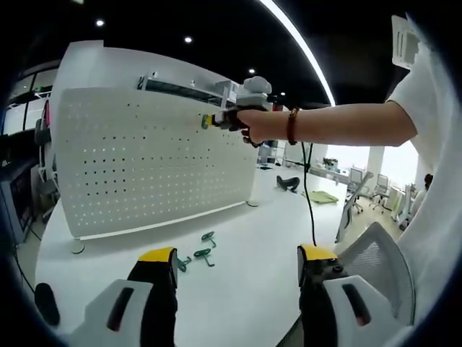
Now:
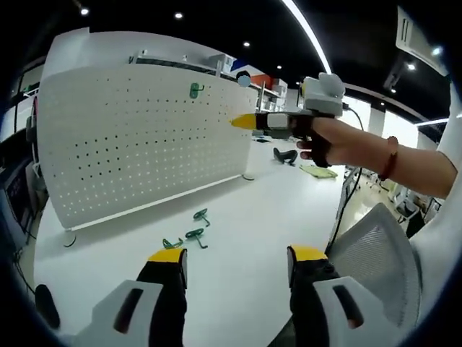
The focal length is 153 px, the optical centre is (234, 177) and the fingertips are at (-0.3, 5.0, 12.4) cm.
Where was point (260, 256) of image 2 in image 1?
[265, 275]
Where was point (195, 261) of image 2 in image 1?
[202, 277]
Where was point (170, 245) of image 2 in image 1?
[179, 262]
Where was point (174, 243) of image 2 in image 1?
[183, 260]
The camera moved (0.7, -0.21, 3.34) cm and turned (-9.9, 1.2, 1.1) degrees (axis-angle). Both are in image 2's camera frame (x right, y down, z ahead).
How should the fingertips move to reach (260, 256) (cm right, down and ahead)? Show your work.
In image 1: (265, 275)
Lens distortion: too large to triangulate
Depth by eye ≈ 28.4 cm
Right of the camera ≈ 5.4 cm
Down from the camera ≈ 16.6 cm
From the fingertips = (right, down, depth) − fingertips = (5.4, 16.6, 28.4) − (-0.3, 5.0, 12.4) = (5.7, 11.6, 16.0) cm
Between the fingers? no
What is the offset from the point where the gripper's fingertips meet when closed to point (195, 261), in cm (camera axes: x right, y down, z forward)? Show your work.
In image 1: (202, 277)
Lens distortion: too large to triangulate
Depth by eye ≈ 25.5 cm
Right of the camera ≈ -7.4 cm
Down from the camera ≈ 16.1 cm
From the fingertips = (right, down, depth) − fingertips = (-7.4, 16.1, 25.5) − (-0.3, 5.0, 12.4) = (-7.1, 11.1, 13.1) cm
Between the fingers? no
